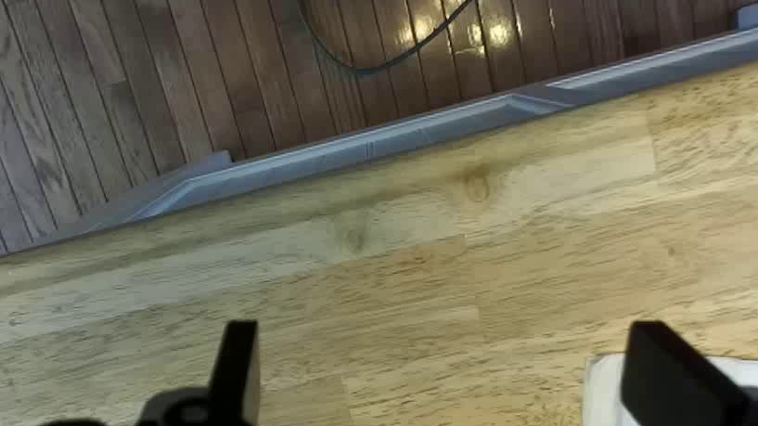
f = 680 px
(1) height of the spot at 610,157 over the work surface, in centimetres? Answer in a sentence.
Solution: It's 0.0 centimeters up.
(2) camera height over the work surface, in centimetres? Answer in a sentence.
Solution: The camera is at 35.4 centimeters.
